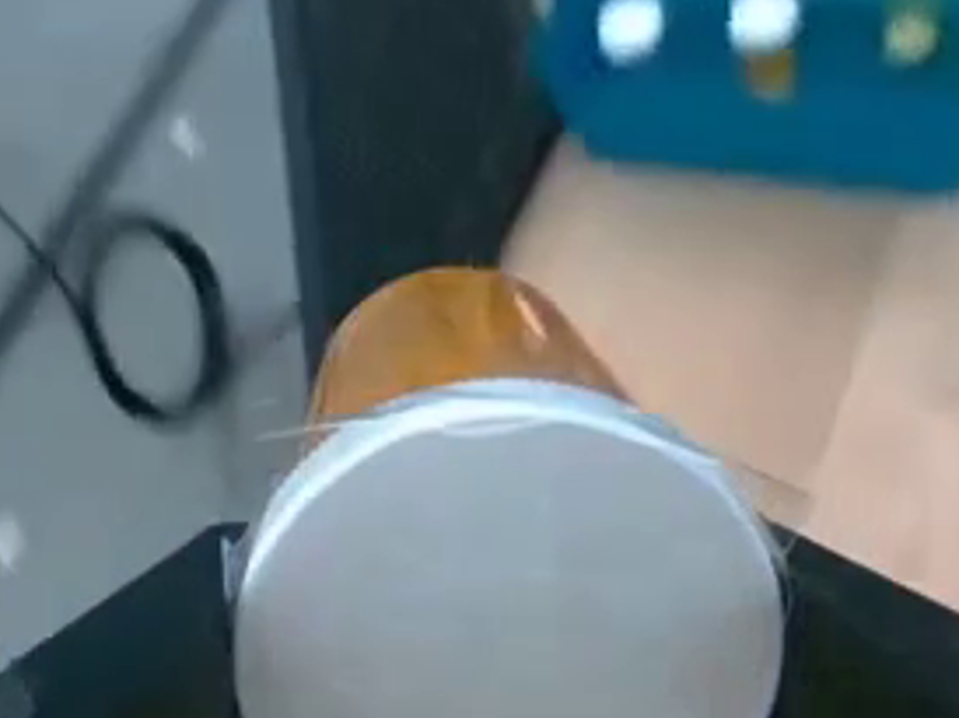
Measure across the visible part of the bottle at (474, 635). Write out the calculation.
Actual size ≈ 4.2 cm
Edge pixels: (236, 635), (778, 635)
Size in pixels = 778 - 236 = 542 px
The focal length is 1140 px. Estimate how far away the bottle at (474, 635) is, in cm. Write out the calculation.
Distance from the camera = focal length * actual size / size in pixels = 1140 * 4.2 / 542 = 8.8 cm
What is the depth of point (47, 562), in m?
1.64
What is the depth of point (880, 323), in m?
0.44
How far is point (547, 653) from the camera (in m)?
0.09
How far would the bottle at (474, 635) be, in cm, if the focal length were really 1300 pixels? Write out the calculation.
Distance from the camera = focal length * actual size / size in pixels = 1300 * 4.2 / 542 = 10.1 cm
